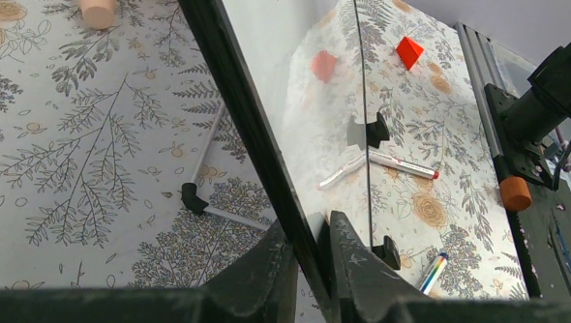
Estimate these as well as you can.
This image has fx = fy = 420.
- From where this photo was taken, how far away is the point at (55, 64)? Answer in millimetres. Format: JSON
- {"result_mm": 345}
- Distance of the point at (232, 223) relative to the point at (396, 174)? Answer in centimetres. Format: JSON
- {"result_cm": 19.2}
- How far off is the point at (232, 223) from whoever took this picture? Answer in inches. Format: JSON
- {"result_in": 12.2}
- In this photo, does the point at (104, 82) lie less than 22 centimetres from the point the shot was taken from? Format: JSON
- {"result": false}
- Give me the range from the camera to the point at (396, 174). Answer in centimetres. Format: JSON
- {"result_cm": 42.1}
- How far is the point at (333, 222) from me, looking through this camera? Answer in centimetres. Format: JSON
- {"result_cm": 12.7}
